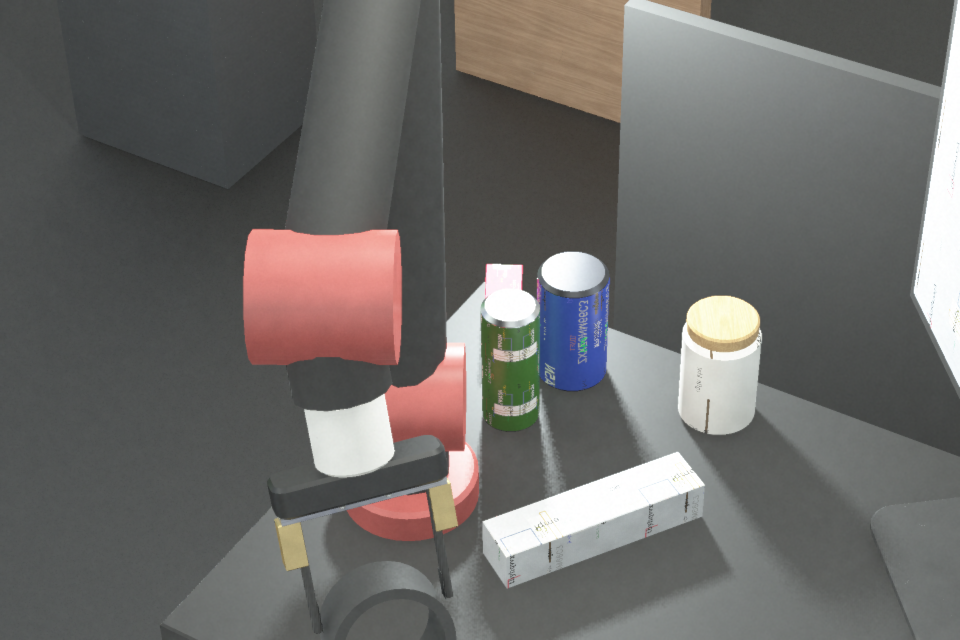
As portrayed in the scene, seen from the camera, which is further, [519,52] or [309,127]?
[519,52]

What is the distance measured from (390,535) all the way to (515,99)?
1.875 m

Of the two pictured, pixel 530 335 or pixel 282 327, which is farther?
pixel 530 335

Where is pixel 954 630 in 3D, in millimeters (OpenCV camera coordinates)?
(392, 256, 1740)

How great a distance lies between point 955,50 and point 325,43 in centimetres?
54.8

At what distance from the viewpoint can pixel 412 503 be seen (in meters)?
1.827

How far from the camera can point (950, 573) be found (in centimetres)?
178.9

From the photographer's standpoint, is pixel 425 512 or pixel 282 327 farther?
pixel 425 512

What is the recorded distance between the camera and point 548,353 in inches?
77.28

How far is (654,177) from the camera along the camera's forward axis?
2339 mm

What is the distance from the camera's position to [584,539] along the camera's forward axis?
1803 millimetres

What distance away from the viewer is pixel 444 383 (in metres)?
1.764

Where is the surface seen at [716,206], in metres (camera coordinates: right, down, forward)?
(0.260, -0.125, 2.316)

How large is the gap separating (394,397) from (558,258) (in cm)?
26.2

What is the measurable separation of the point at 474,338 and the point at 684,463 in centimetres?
29.0

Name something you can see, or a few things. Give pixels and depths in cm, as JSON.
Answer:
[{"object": "box", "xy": [592, 519], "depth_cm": 180.2}]

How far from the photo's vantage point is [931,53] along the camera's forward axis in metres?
3.707

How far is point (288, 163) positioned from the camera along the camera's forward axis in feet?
11.425
